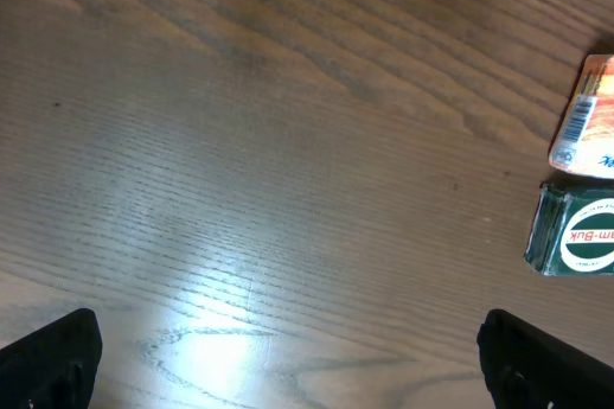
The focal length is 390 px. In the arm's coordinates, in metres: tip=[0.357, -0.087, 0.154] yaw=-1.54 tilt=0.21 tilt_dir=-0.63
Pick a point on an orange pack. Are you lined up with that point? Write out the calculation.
Orange pack: at (613, 113)
Spot straight below the gripper: (252, 175)
Gap right in the image ≈ 0.219 m
Gap up in the image ≈ 0.043 m
Image right, in the arm's axes = (cos(yaw), sin(yaw)) = (cos(-1.54), sin(-1.54)) = (0.031, -1.000)
Image up, in the arm's axes = (-sin(yaw), cos(yaw)) = (1.000, 0.031)
Move = gap right × image right + gap up × image up = 0.219 × (0.031, -1.000) + 0.043 × (1.000, 0.031) = (0.050, -0.218) m
Goal = tip + move = (0.357, -0.087) + (0.050, -0.218) = (0.407, -0.305) m
Distance to move = √(0.050² + (-0.218)²) = 0.224 m
Lined up (within 0.02 m)? 0.224 ≥ 0.02, so no
